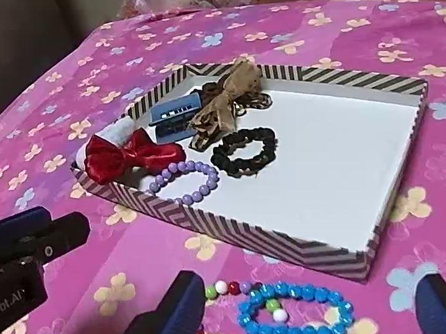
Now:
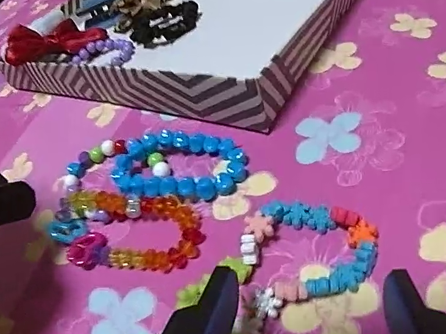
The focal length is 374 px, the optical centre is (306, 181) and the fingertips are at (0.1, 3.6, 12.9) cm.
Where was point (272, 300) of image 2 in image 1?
out of view
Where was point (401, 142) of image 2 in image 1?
out of view
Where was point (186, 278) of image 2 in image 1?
out of view
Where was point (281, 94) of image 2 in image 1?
[374, 250]
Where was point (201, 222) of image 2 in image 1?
out of view
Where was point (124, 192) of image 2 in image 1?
out of view
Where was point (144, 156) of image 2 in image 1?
[263, 302]
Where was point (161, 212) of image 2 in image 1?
out of view
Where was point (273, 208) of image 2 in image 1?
out of view
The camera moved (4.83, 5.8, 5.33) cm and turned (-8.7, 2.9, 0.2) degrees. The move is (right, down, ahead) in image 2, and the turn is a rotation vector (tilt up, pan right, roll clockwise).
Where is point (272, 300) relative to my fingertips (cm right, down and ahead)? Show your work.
Match in image 1: out of view, so can't triangulate
Depth by eye ≈ 13.8 cm
Right of the camera ≈ -1.3 cm
Down from the camera ≈ 4.6 cm
From the fingertips = (right, down, depth) - fingertips = (-1.3, 4.6, 13.8) - (0.1, 3.6, 12.9) = (-1.4, 1.0, 0.9) cm
Would closing now pinch that exact spot? maybe
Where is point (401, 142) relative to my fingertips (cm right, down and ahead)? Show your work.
Match in image 1: out of view, so can't triangulate
Depth by eye ≈ 18.9 cm
Right of the camera ≈ 5.0 cm
Down from the camera ≈ -2.0 cm
From the fingertips = (right, down, depth) - fingertips = (5.0, -2.0, 18.9) - (0.1, 3.6, 12.9) = (4.9, -5.6, 6.0) cm
Would closing now pinch that exact spot? no
